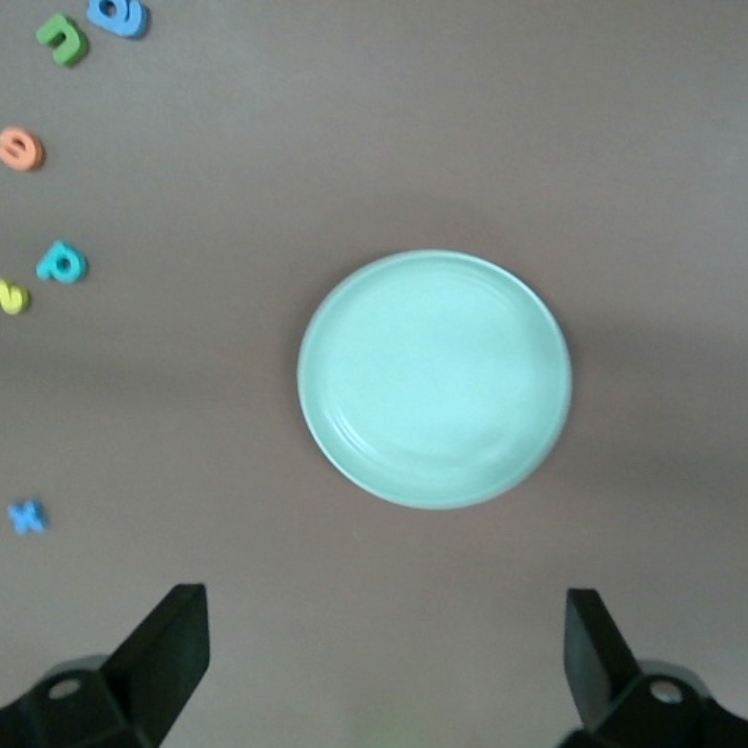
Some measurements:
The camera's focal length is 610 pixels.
required lateral move for the blue plate at (436,369):
right
Up or down in image to aim the fingers at the blue plate at (436,369):
up
